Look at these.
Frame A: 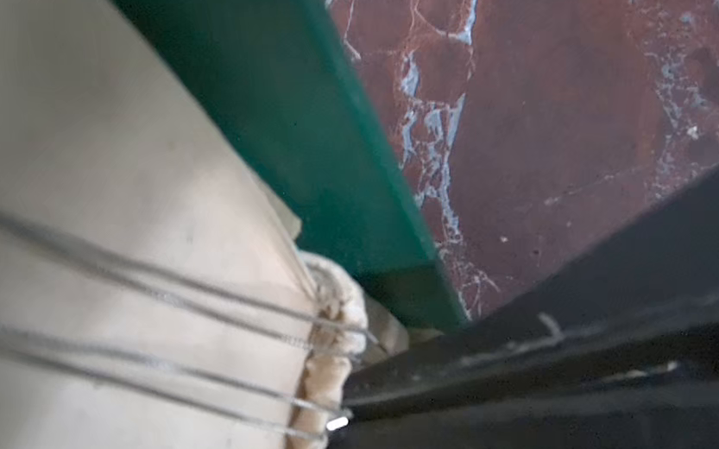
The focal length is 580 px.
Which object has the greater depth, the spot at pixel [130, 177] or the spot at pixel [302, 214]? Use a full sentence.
Of the spot at pixel [130, 177] and the spot at pixel [302, 214], the more remote from the camera is the spot at pixel [302, 214].
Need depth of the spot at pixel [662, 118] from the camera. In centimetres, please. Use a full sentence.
The spot at pixel [662, 118] is at a depth of 23.5cm.
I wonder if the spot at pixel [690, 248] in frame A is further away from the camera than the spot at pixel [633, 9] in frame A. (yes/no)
No
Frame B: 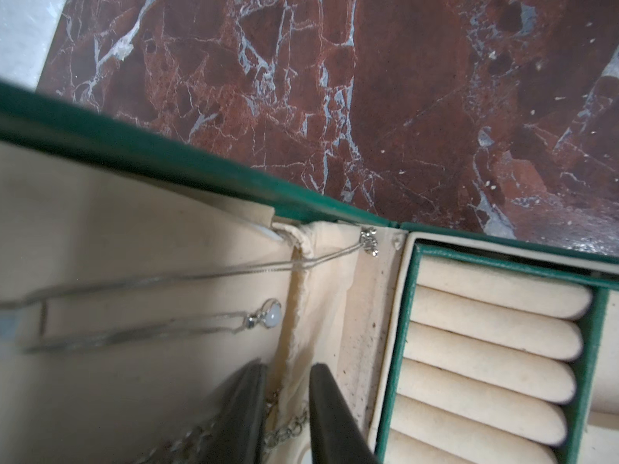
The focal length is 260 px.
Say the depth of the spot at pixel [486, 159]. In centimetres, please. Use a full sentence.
From the lens, the spot at pixel [486, 159] is about 17.2cm away.
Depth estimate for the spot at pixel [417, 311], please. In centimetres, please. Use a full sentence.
The camera sees the spot at pixel [417, 311] at a depth of 12.6cm.
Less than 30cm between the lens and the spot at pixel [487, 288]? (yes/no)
Yes
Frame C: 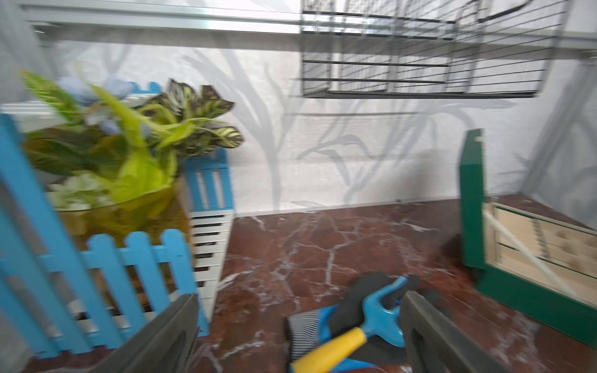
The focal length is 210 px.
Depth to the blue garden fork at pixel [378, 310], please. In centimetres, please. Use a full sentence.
From the lens, the blue garden fork at pixel [378, 310] is about 30.3cm away.
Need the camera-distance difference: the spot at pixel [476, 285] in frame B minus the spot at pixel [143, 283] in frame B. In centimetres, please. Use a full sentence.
Seen from the camera, the spot at pixel [476, 285] in frame B lies further off than the spot at pixel [143, 283] in frame B by about 6.5cm.
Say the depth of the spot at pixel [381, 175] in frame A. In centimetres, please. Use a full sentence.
The spot at pixel [381, 175] in frame A lies at roughly 8.2cm from the camera.
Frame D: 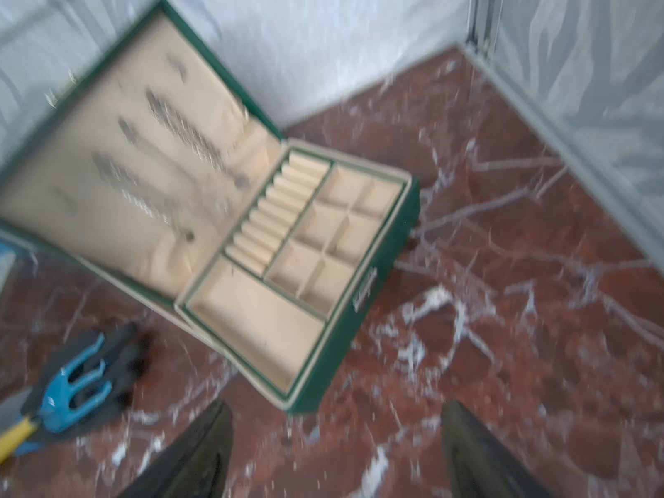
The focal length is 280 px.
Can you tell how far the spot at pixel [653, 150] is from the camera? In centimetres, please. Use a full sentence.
Looking through the camera, the spot at pixel [653, 150] is about 27.7cm away.
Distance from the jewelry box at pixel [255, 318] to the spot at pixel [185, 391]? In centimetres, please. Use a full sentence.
The spot at pixel [185, 391] and the jewelry box at pixel [255, 318] are 13.0cm apart.
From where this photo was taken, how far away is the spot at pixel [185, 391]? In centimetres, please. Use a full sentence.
The depth of the spot at pixel [185, 391] is 32.2cm.
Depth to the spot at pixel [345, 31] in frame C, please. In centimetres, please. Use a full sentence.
The distance from the camera to the spot at pixel [345, 31] in frame C is 39.6cm.
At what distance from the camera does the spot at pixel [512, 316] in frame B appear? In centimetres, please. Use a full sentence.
Measured from the camera, the spot at pixel [512, 316] in frame B is 11.9cm away.
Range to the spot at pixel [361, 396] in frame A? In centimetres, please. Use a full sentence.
The camera sees the spot at pixel [361, 396] in frame A at a depth of 9.5cm.
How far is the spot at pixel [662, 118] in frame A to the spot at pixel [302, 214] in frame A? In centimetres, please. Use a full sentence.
A straight line from the spot at pixel [662, 118] in frame A to the spot at pixel [302, 214] in frame A would be 18.8cm long.
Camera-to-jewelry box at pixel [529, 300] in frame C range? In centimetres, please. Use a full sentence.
The distance from the camera to the jewelry box at pixel [529, 300] in frame C comes out to 31.5cm.
